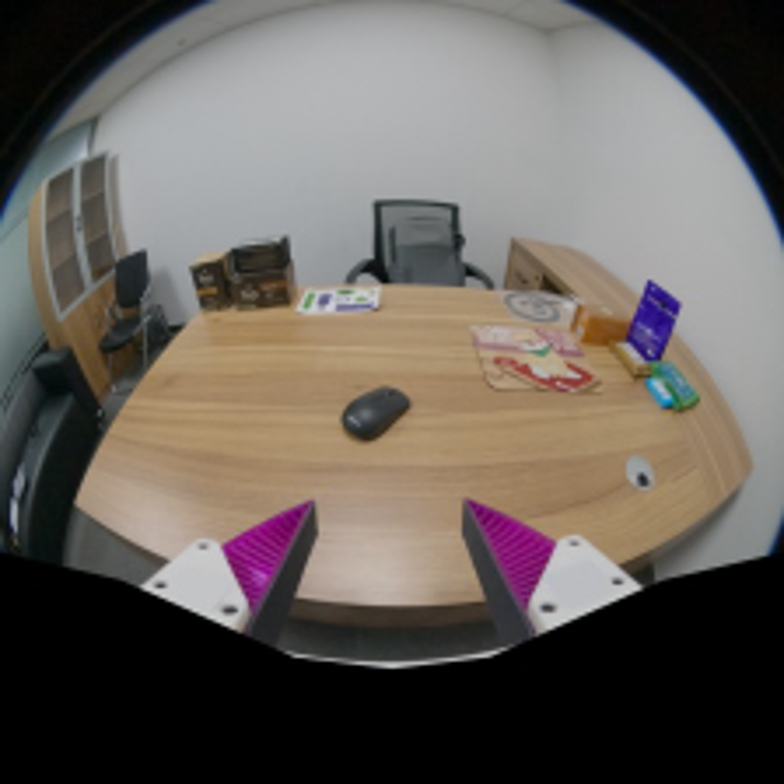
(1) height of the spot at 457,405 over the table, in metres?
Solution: approx. 0.000 metres
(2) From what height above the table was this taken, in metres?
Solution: approx. 0.330 metres
